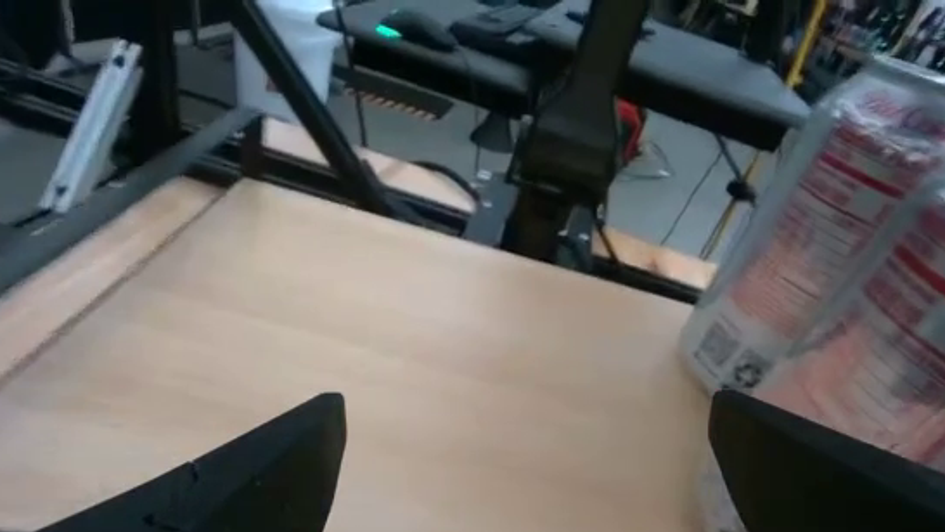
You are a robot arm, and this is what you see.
Tell me the horizontal and vertical moves to align the end effector with the can at (904, 120).
A: 0.105 m right; 0.052 m up
B: 0.105 m left; 0.052 m up
C: 0.105 m right; 0.052 m down
D: 0.105 m left; 0.052 m down
Answer: A
gripper pushed 0.03 m where it points... still short of the can at (904, 120)?
A: Yes
B: No
Answer: A
